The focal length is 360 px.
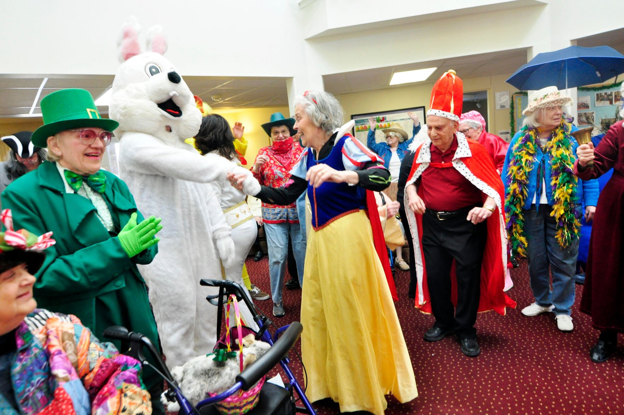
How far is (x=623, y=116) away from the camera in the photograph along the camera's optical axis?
6.75 feet

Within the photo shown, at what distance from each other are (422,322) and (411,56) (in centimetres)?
399

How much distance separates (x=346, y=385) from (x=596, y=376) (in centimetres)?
148

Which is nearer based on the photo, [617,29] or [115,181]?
[115,181]

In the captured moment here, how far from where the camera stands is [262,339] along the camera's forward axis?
1.43m

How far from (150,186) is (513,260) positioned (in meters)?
3.91

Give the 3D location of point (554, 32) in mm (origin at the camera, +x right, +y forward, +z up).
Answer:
(3280, 4879, 2361)

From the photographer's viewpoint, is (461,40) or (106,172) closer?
(106,172)

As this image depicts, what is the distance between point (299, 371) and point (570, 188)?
2201mm

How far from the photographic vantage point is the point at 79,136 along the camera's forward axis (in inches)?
52.8

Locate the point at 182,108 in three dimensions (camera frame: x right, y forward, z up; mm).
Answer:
(-659, 1834, 500)

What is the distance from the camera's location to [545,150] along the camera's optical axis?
8.42ft

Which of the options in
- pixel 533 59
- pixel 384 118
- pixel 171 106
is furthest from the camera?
pixel 384 118

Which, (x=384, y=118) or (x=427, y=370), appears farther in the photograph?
(x=384, y=118)

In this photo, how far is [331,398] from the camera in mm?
2084

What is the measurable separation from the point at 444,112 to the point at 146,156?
5.72 feet

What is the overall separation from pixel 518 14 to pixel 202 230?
210 inches

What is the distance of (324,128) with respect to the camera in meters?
1.85

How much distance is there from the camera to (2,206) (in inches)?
48.4

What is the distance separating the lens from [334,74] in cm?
561

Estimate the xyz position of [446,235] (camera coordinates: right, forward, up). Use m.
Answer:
(0.90, 2.43, -0.19)

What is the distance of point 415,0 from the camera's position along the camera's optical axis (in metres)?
4.87

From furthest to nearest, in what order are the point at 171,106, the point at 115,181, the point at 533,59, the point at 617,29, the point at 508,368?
the point at 617,29, the point at 533,59, the point at 508,368, the point at 171,106, the point at 115,181
